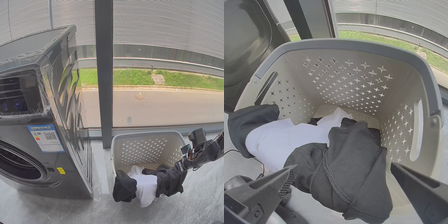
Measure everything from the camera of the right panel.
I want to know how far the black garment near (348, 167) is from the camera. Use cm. It's roughly 11.2 cm from the lens.
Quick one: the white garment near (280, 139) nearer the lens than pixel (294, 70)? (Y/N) Y
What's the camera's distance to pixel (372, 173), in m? I'd estimate 0.104 m.
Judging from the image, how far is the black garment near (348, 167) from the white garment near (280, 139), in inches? I'd say 5.4 in.
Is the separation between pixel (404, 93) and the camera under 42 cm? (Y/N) Y
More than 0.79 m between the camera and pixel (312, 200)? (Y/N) N
